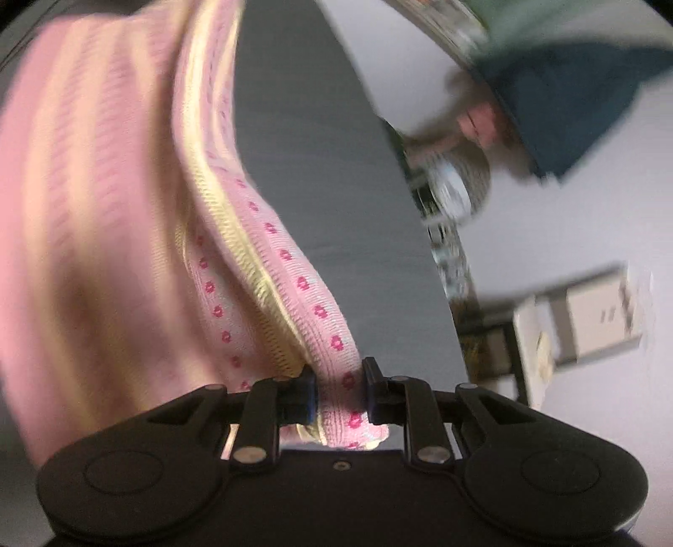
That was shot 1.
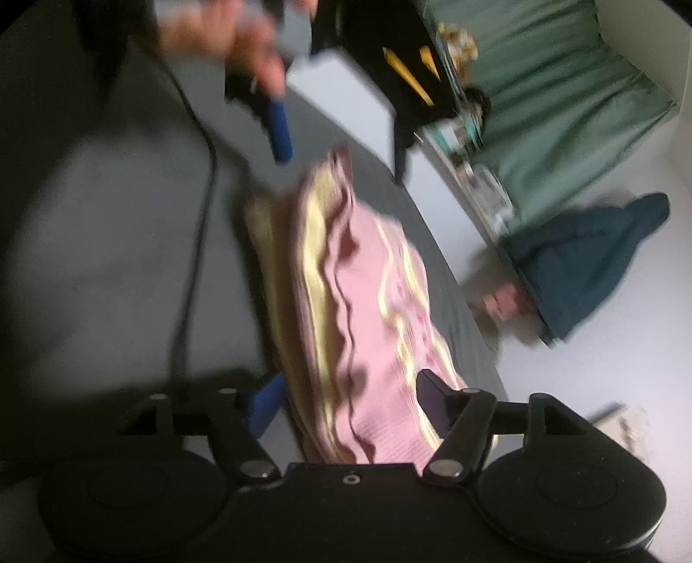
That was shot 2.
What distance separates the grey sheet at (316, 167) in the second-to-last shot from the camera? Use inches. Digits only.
14.8
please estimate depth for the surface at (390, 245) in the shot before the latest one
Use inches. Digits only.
17.1
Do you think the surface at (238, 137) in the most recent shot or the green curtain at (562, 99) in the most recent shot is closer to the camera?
surface at (238, 137) in the most recent shot
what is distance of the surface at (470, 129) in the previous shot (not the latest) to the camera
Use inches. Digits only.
44.0
